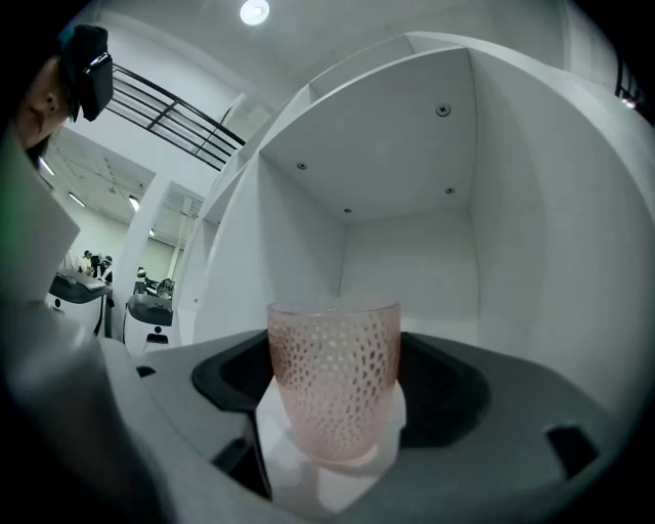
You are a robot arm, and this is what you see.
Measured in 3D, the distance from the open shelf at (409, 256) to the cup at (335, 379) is 25.2 cm.
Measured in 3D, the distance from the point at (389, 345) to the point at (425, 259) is 22.6 cm.
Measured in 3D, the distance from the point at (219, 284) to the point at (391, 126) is 24.5 cm.
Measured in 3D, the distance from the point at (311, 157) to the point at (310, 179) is 4.4 cm.
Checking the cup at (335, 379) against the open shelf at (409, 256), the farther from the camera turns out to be the open shelf.
